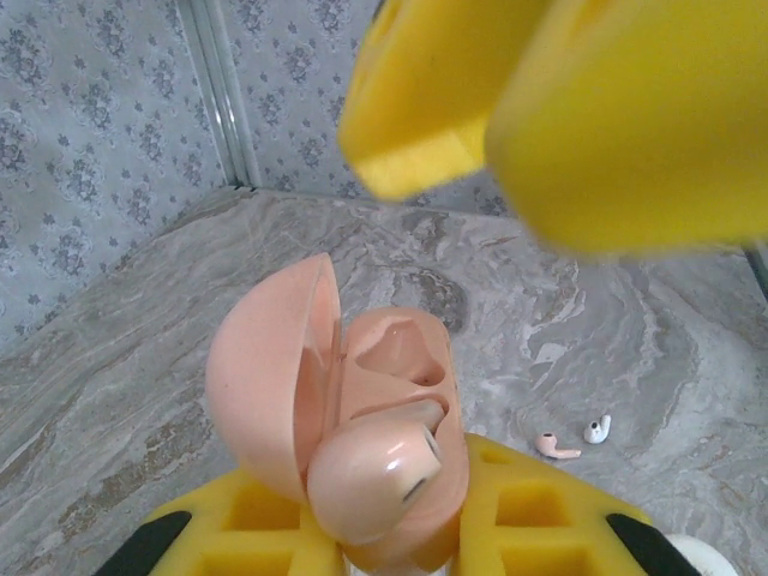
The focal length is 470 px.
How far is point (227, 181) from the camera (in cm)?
75.5
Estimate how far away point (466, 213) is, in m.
0.63
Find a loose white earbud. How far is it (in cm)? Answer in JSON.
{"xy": [598, 429], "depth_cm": 35.0}
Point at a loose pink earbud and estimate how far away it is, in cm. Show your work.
Pixel: (552, 451)
Opposite edges: (536, 437), (569, 457)
Apparent size = √((569 - 536)² + (457 - 437)²) = 39 px
True size ≈ 2.7 cm
Depth = focal length × true size / apparent size = 470 × 2.7 / 39 = 32.5 cm
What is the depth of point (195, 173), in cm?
68.7
